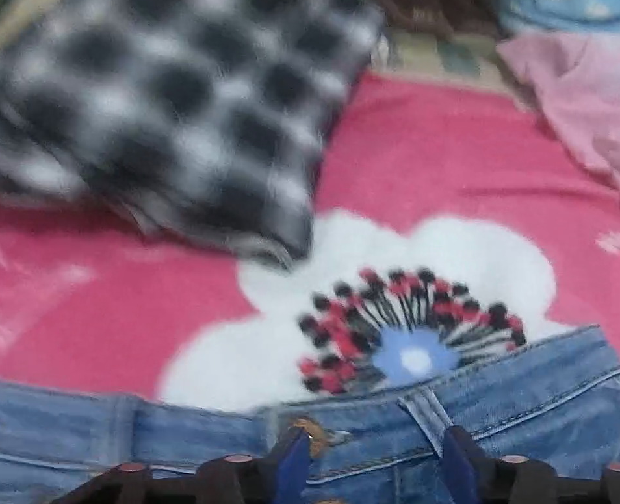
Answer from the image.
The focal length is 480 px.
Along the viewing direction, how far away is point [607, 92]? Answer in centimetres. around 43.7 centimetres
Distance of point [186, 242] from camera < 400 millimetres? yes
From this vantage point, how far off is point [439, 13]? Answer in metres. around 0.531 metres
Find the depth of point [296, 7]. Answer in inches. around 12.8 inches
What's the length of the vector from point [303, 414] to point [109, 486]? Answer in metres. around 0.122 metres
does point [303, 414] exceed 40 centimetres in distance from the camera no
